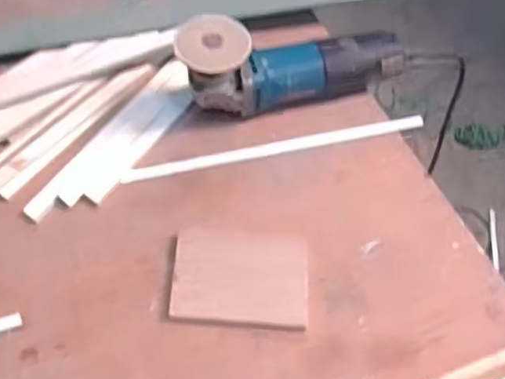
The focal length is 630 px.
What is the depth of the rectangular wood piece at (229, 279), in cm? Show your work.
Opposite edges: (171, 274), (308, 283)
Physical size: about 13.3 cm
Size in the image = sqrt((308 - 171)^2 + (283 - 274)^2) = 137 px
Depth = focal length * physical size / size in the image = 630 * 13.3 / 137 = 61.2 cm
